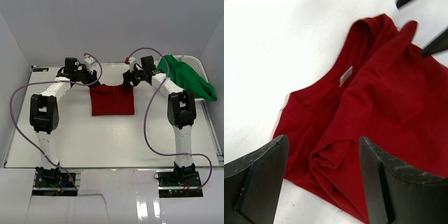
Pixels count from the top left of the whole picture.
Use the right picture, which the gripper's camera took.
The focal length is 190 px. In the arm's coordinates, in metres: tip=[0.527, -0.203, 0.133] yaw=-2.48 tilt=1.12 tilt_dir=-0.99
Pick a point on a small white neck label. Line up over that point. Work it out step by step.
Small white neck label: pixel (346, 75)
Going straight down, the gripper lands at: (316, 147)
Offset right in the image ≈ 0.042 m
Offset up in the image ≈ 0.101 m
Image right, in the arm's axes = (cos(yaw), sin(yaw)) = (cos(-2.48), sin(-2.48)) = (-0.789, -0.614)
Image up, in the arm's axes = (-sin(yaw), cos(yaw)) = (0.614, -0.789)
Move = offset right × image right + offset up × image up = 0.042 × (-0.789, -0.614) + 0.101 × (0.614, -0.789) = (0.029, -0.105) m
Goal = tip + move = (0.527, -0.203) + (0.029, -0.105) = (0.556, -0.308) m
Length of the move = √(0.029² + (-0.105)²) = 0.109 m
Lined up already (within 0.02 m)? 0.109 ≥ 0.02, so no
